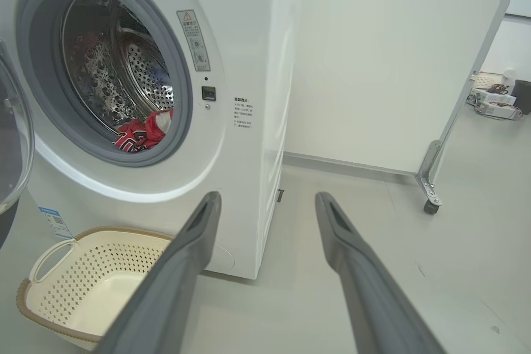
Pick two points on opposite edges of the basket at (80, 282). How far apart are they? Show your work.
Physical size ~ 21.7 cm
Opposite edges: (48, 328), (120, 227)
Size in pixels = sqrt((120 - 48)**2 + (328 - 227)**2) = 124 px
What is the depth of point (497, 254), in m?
0.711
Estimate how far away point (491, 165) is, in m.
1.207
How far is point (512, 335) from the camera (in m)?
0.507
